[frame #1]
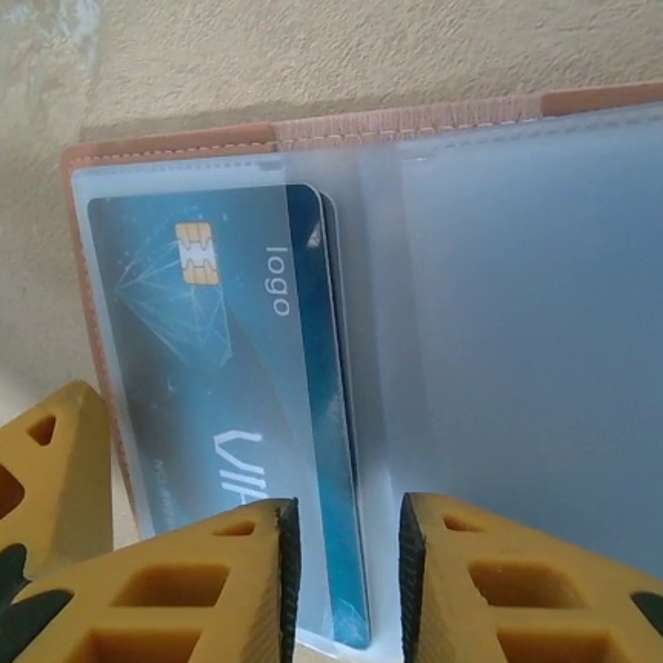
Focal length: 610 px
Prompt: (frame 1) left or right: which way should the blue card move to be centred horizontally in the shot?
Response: Right

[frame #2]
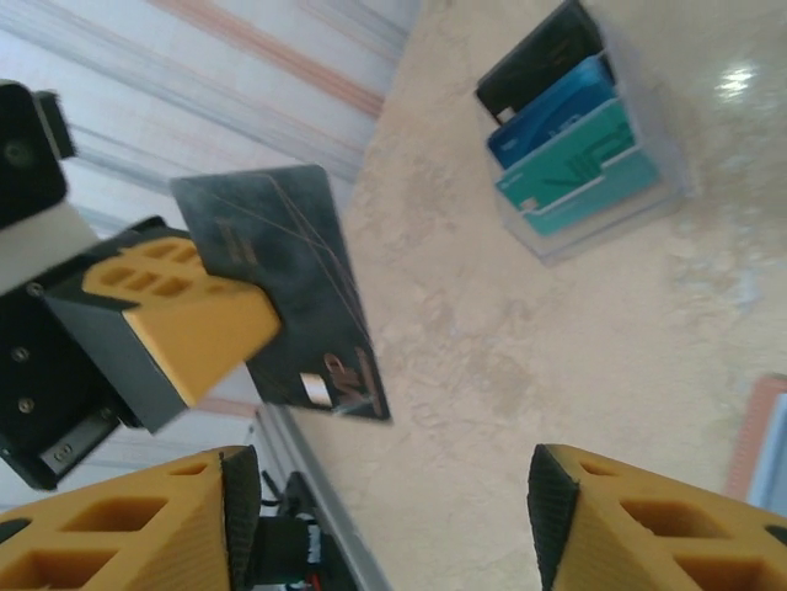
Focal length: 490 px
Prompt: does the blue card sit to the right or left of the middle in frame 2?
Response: Right

